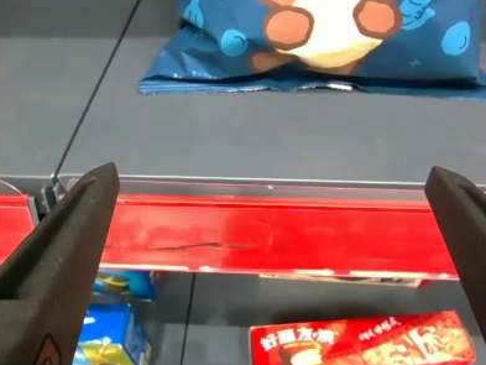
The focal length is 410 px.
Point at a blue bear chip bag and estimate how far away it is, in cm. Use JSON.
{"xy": [291, 29], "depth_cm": 20.8}
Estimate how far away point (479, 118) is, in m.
0.228
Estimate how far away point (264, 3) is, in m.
0.206
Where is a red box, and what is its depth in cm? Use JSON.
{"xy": [395, 355], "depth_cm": 44.5}
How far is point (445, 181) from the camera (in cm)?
11.2
